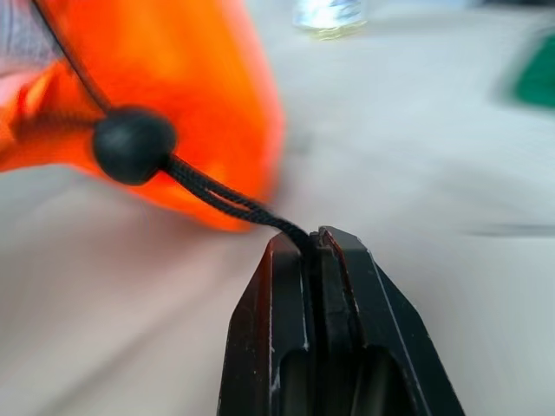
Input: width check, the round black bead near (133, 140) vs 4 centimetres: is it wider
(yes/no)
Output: No
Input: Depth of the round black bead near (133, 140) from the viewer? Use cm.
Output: About 8.1 centimetres
